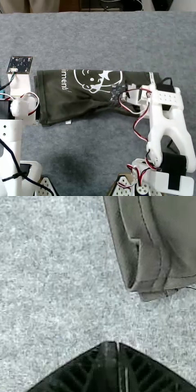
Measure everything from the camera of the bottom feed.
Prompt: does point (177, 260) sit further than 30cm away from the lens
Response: no

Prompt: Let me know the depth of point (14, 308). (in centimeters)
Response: 23.6cm or so.

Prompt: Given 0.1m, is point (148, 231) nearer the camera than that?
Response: no

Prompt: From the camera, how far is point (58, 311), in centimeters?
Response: The camera is 23.3cm from point (58, 311).

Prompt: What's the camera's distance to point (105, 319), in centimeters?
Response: Somewhere near 23.1cm.

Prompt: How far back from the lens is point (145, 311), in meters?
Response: Point (145, 311) sits about 0.228m away.

